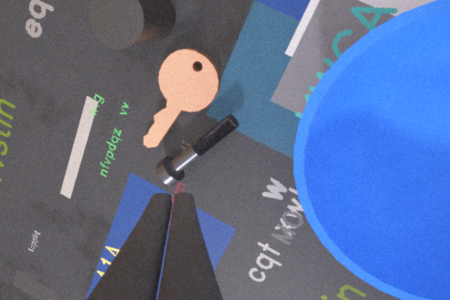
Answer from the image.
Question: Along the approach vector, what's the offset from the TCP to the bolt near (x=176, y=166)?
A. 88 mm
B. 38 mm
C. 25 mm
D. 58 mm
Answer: C

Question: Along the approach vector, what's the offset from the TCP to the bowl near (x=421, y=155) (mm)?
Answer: 9 mm

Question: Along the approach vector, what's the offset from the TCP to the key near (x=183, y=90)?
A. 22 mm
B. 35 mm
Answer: B

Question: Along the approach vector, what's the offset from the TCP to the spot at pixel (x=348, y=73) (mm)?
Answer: 8 mm

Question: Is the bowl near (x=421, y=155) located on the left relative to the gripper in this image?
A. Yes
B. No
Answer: B

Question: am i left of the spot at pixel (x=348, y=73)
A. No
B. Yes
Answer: B

